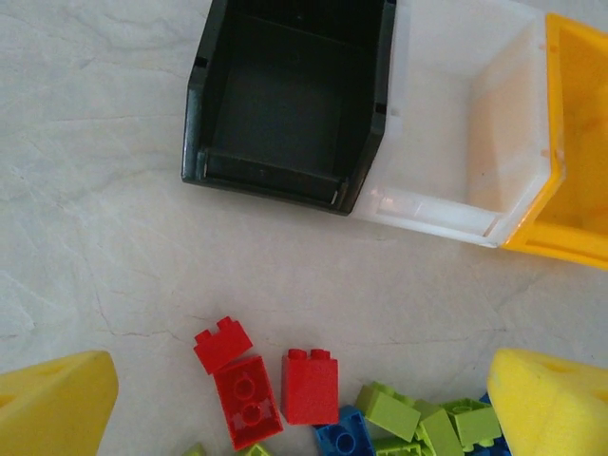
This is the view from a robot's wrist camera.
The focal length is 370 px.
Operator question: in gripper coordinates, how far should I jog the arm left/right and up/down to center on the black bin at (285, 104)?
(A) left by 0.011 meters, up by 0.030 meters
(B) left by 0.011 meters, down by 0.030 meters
(A)
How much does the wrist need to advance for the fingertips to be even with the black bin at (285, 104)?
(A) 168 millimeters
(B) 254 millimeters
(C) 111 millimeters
(B)
